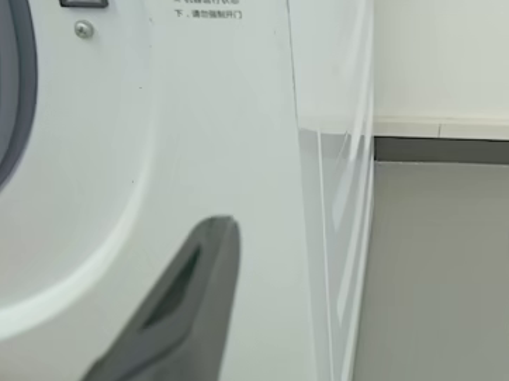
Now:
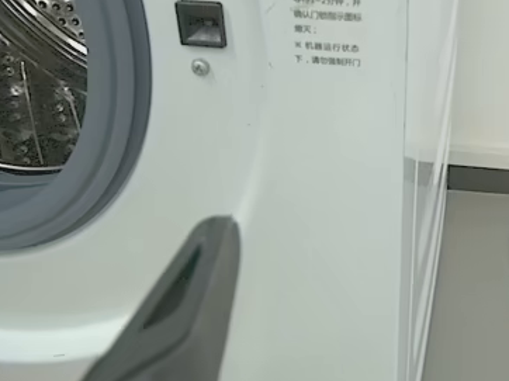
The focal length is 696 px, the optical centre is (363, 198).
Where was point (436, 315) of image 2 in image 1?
[369, 285]
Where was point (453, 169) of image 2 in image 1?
[380, 139]
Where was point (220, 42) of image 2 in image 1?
[100, 2]
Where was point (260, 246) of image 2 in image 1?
[162, 211]
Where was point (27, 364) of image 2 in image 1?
out of view
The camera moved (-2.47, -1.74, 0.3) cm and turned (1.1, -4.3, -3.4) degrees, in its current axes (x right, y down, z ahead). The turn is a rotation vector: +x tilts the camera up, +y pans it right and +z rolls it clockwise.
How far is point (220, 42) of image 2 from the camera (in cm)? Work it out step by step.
Match in image 1: (100, 2)
Lens distortion: small
Without the rotation = (100, 2) rotated by (-1.1, 4.3, 3.4) degrees = (171, 8)
Parallax in x = 171 - 220 = -49 px
Pixels from centre = 171 - 363 = -192 px
Depth = (focal length * move right - pixels from centre * move ahead) / parallax = (696 * (-2.47) - (-192) * 0.3) / (-49) = (-1719.12 - (-57.6)) / (-49) = -1661.52 / (-49) = 33.9 cm
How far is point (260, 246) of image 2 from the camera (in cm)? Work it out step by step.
Match in image 1: (162, 211)
Lens distortion: small
Without the rotation = (162, 211) rotated by (-1.1, 4.3, 3.4) degrees = (217, 214)
Parallax in x = 217 - 260 = -43 px
Pixels from centre = 217 - 363 = -146 px
Depth = (focal length * move right - pixels from centre * move ahead) / parallax = (696 * (-2.47) - (-146) * 0.3) / (-43) = (-1719.12 - (-43.8)) / (-43) = -1675.32 / (-43) = 39.0 cm
